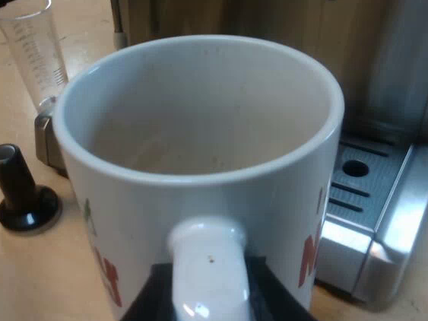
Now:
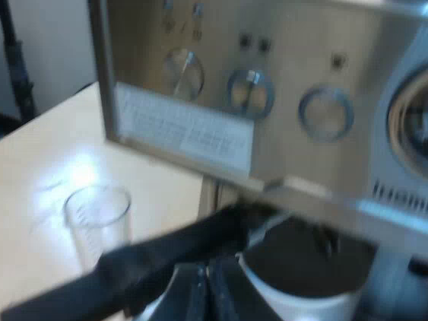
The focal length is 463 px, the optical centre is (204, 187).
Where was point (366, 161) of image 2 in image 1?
out of view
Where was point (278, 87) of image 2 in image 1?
out of view
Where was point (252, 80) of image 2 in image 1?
out of view
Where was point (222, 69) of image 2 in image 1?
out of view
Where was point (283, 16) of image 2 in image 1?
out of view
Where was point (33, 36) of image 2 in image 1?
out of view
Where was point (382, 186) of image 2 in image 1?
out of view
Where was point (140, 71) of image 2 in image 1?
out of view
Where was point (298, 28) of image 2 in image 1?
out of view
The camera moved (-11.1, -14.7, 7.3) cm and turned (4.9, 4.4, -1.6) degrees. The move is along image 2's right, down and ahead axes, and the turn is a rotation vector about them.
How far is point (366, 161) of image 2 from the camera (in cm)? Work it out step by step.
Same point in image 1: out of view, so can't triangulate
Estimated depth ≈ 16.9 cm
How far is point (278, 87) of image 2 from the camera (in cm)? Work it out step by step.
Same point in image 1: out of view, so can't triangulate
Estimated depth ≈ 17.1 cm
